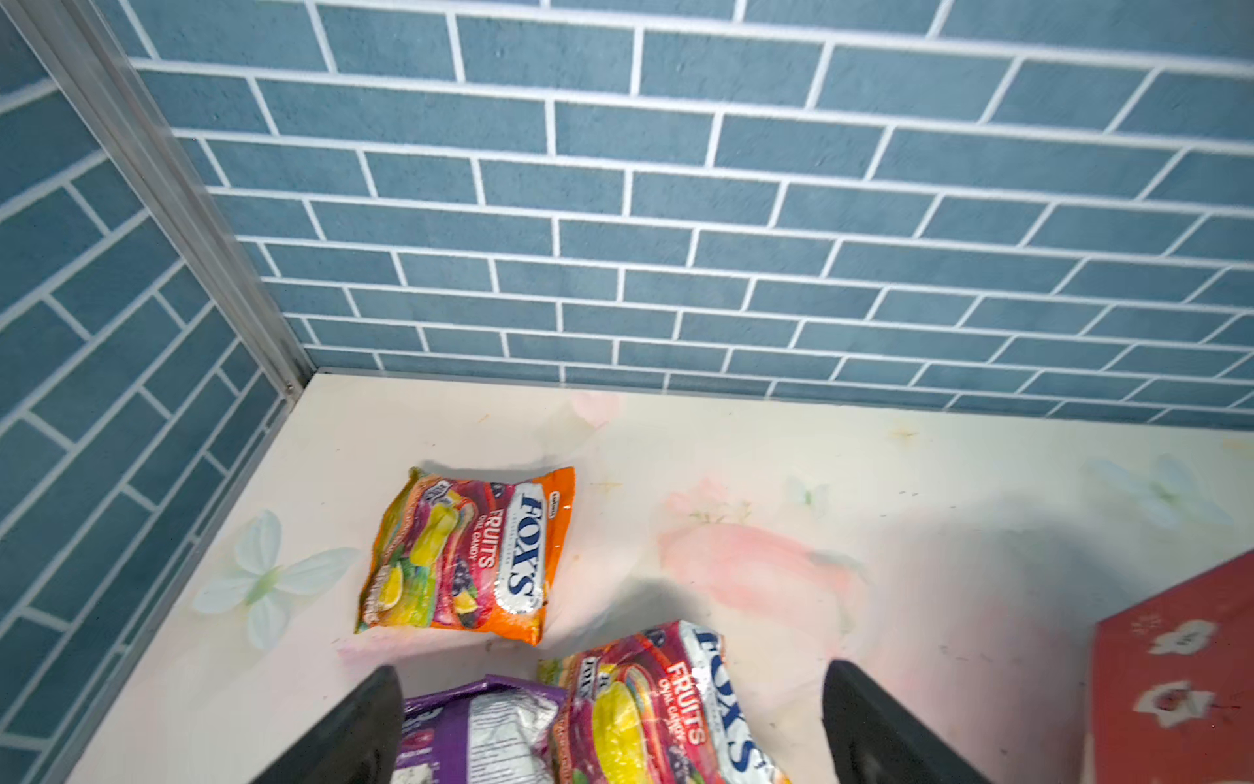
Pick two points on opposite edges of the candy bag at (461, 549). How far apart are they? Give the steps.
Real span ≈ 14.5 cm
Endpoints: (374, 542), (559, 557)
Span in pixels = √((559 - 374)² + (557 - 542)²) = 186 px
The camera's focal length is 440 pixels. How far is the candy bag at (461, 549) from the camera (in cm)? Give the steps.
Distance = focal length × real span / span in pixels = 440 × 14.5 / 186 = 34.3 cm
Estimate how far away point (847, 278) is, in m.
0.41
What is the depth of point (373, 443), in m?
0.44
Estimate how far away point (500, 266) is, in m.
0.42
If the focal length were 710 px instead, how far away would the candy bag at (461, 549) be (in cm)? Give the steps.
Distance = focal length × real span / span in pixels = 710 × 14.5 / 186 = 55.3 cm
